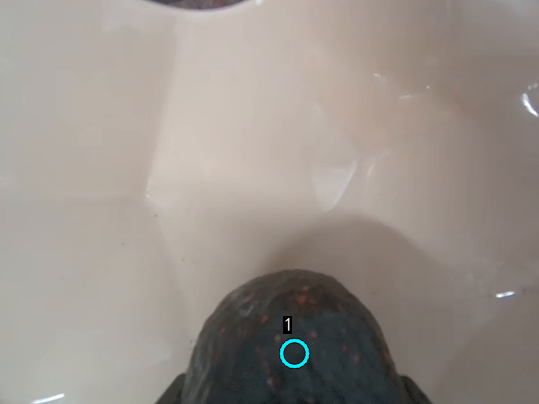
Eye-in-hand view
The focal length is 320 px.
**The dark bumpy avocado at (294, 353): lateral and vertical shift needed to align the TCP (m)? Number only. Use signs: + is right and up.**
[+0.002, +0.032]

